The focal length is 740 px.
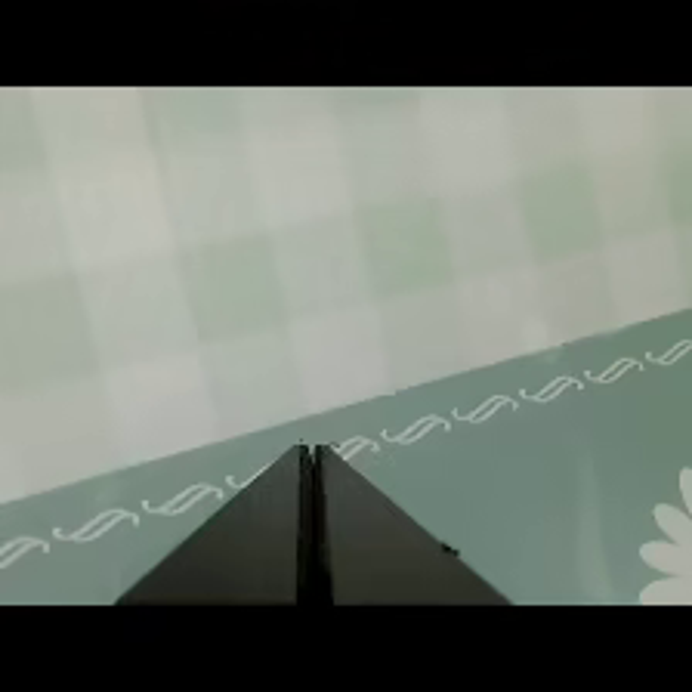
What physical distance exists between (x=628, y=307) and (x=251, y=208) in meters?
0.19

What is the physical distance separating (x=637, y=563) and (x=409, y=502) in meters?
0.12

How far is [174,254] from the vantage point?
29.5cm

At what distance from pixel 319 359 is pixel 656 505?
0.19 meters

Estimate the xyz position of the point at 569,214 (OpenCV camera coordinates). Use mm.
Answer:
(114, -66, 342)

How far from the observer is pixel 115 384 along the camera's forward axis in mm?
291

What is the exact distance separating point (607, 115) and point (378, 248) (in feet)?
0.42

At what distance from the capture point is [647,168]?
1.155ft

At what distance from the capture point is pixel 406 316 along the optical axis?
0.32 metres

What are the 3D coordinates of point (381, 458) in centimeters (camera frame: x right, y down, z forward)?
(2.6, 4.4, 32.4)

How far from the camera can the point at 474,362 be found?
33.4 centimetres

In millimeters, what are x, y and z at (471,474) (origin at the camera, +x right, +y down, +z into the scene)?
(67, 53, 336)

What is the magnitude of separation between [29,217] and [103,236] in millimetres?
27

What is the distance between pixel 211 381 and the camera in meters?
0.30

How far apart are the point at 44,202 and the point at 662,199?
27.9cm

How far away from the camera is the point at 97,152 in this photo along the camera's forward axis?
28.4cm

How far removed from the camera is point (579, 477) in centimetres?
35.1

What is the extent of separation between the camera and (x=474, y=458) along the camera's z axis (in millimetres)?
336
